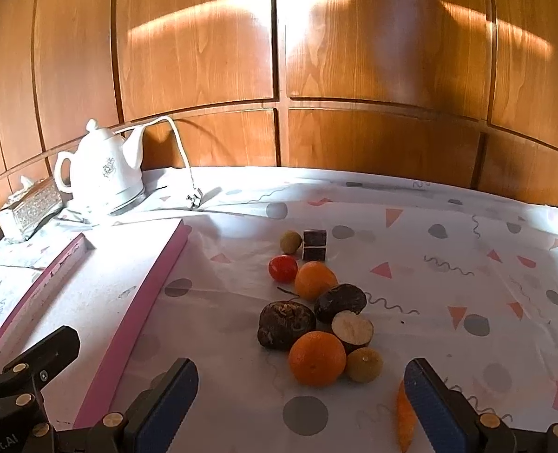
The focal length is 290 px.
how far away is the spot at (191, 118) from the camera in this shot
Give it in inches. The spot at (191, 118) sits about 21.5 inches away.
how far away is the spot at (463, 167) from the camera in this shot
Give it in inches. The spot at (463, 167) sits about 18.1 inches away.
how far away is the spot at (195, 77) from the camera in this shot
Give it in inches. The spot at (195, 77) sits about 19.8 inches away.
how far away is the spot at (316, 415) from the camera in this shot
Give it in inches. The spot at (316, 415) sits about 6.2 inches away.
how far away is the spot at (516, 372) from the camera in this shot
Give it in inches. The spot at (516, 372) sits about 6.2 inches away.
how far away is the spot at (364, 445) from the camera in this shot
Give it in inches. The spot at (364, 445) sits about 5.2 inches away.
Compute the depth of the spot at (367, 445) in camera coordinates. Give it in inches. About 5.2 inches.
